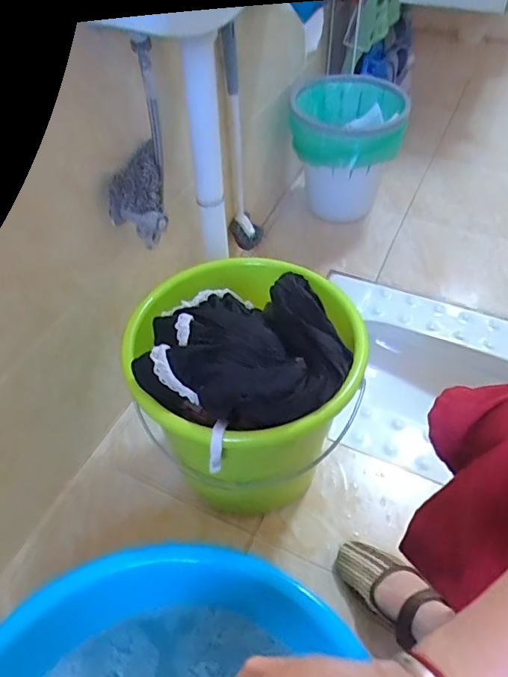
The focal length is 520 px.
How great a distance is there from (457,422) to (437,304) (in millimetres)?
706

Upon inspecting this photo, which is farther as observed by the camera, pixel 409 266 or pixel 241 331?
pixel 409 266

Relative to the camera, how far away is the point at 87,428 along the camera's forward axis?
873 millimetres

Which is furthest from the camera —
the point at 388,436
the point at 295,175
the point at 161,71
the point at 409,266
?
the point at 295,175

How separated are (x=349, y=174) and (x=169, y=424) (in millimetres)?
756

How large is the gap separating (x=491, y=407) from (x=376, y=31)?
45.36 inches

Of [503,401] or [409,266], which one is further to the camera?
[409,266]

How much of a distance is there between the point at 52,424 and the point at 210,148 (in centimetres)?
50.0

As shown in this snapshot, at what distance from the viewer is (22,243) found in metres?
0.62

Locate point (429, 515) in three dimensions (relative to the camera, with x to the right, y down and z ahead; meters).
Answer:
(0.165, 0.167, 0.485)

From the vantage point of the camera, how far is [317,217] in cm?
134.5

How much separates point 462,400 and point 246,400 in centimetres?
21.8

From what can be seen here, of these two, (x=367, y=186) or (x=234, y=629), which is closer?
(x=234, y=629)

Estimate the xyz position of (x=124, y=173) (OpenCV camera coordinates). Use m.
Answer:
(-0.175, -0.222, 0.698)

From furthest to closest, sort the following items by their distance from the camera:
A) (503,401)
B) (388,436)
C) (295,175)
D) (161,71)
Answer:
(295,175), (388,436), (161,71), (503,401)

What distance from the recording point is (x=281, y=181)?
1.20 metres

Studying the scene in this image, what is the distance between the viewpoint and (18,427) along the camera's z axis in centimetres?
75.2

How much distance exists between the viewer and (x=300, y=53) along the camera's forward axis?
37.11 inches

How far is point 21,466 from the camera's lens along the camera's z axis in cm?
78.6

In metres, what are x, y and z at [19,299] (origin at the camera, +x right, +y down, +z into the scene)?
(-0.292, -0.049, 0.645)

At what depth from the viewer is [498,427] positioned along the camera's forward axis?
0.42m

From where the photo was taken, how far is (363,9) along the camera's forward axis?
1192mm

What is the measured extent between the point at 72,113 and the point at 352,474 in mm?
684
